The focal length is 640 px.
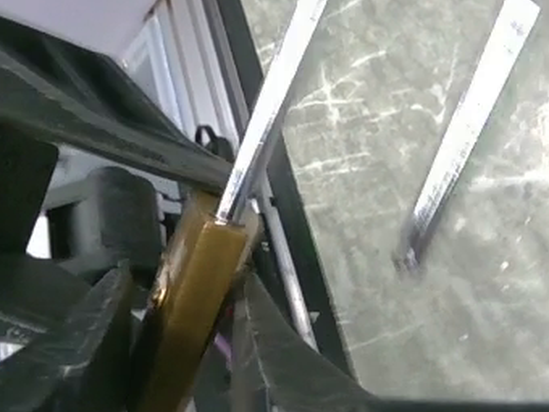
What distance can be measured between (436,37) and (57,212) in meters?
0.262

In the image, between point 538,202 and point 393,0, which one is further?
point 393,0

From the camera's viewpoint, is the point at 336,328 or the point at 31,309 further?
the point at 336,328

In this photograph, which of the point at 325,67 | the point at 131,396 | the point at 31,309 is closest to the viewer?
the point at 131,396

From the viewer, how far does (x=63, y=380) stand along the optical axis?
0.261 ft

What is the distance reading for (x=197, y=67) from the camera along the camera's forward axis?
0.575 metres

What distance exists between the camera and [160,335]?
120 mm

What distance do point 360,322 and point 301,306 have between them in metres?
0.058

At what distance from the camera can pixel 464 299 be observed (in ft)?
1.166

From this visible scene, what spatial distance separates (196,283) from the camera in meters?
0.119

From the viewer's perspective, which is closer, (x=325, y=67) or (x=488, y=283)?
(x=488, y=283)

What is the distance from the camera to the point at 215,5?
1.919ft

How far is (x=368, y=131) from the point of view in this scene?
42.0cm

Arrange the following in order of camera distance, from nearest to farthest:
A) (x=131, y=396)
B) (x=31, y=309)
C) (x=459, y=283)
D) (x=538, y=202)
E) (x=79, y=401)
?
1. (x=79, y=401)
2. (x=131, y=396)
3. (x=31, y=309)
4. (x=538, y=202)
5. (x=459, y=283)

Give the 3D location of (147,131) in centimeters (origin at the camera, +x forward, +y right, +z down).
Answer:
(16.4, -3.3, -1.9)

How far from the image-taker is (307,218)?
45.2 cm

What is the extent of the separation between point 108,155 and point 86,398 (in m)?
0.076

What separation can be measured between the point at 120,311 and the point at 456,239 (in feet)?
0.919

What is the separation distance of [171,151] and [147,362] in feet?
0.176

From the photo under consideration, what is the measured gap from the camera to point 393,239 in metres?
0.395

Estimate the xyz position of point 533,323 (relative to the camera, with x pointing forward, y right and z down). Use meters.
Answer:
(0.326, 0.126, 0.058)

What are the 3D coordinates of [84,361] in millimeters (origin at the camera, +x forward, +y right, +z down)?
(87, -27, 22)

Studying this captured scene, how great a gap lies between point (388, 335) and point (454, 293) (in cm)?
5.2
